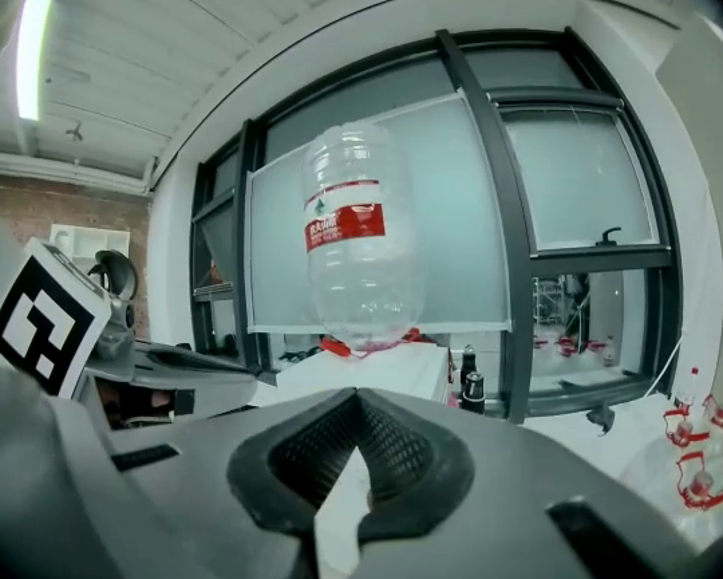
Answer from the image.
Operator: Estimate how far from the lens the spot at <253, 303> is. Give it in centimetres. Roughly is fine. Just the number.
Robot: 137
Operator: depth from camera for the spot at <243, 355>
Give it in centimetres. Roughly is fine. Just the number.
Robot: 131
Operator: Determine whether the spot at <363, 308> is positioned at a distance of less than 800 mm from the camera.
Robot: Yep
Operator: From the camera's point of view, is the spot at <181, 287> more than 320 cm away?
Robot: Nope
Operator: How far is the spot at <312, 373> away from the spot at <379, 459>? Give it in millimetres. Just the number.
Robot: 280
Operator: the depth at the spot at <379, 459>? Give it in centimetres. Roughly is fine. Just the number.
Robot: 8
